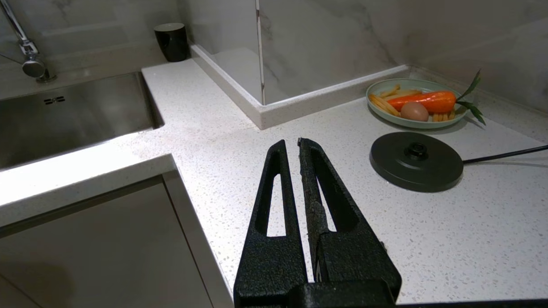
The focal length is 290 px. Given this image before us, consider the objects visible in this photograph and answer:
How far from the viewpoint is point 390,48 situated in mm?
633

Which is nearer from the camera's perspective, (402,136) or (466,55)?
(402,136)

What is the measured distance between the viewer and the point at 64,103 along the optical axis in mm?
818

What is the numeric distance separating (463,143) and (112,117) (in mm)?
930

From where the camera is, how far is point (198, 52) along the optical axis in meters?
0.820

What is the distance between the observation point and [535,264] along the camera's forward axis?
0.323 meters

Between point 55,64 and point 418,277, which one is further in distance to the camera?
point 55,64

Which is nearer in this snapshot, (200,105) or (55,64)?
(200,105)

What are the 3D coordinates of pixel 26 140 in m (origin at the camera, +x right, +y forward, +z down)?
(-0.713, 0.821, -0.038)

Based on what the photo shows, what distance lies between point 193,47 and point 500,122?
785 millimetres

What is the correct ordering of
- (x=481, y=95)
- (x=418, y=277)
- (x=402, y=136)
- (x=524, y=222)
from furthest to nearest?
(x=481, y=95) > (x=402, y=136) > (x=524, y=222) > (x=418, y=277)

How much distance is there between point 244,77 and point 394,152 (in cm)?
32.3

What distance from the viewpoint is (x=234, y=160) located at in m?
0.490

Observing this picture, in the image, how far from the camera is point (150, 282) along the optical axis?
0.693m

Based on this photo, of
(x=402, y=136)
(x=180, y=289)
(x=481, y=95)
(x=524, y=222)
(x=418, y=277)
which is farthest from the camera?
(x=180, y=289)

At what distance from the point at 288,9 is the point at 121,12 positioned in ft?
2.071

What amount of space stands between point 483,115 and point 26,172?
85.3cm

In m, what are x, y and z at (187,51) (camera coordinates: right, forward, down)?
(-0.265, 0.874, -0.312)

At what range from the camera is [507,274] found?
31.5cm

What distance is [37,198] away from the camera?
449mm

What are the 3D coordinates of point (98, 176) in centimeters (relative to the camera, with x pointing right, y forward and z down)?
(-29.5, 47.8, 3.8)

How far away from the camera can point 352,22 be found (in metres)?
0.550

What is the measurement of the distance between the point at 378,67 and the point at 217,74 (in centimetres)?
38.1
